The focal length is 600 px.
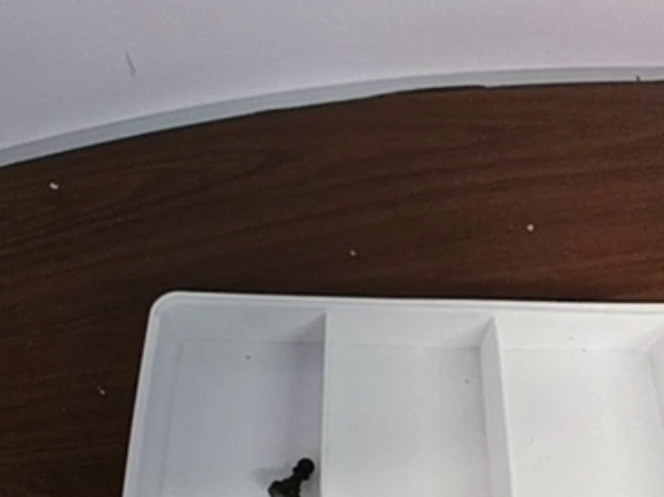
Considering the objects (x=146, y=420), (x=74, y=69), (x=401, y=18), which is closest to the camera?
(x=146, y=420)

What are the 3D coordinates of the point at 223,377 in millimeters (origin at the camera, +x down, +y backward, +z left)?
(64, -295, 55)

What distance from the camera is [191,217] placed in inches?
14.19

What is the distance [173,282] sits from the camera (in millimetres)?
333

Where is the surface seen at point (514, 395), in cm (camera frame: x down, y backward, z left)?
(7.4, -28.9, -9.2)

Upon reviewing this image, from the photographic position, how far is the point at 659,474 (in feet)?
0.859

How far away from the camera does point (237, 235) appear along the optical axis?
0.352 metres

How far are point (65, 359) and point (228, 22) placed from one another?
241mm

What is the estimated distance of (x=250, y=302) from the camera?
27.9 cm

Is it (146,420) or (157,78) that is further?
(157,78)

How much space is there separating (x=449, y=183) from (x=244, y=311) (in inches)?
6.50

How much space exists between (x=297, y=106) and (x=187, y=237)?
0.441ft

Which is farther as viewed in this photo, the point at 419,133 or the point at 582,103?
the point at 582,103

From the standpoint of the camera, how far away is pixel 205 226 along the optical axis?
1.168ft

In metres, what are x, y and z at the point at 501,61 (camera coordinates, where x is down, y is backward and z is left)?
(-0.154, -0.464, -0.135)

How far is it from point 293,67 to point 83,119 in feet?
0.527

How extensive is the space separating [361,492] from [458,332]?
0.091 m

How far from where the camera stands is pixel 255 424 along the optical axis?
0.919 feet

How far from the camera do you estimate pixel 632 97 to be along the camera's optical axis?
442 mm

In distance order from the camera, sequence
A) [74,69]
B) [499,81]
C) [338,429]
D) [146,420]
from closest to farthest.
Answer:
[146,420], [338,429], [74,69], [499,81]

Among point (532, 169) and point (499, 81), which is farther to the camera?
point (499, 81)

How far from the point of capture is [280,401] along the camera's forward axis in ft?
0.944

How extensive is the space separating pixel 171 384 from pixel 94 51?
23.9 cm
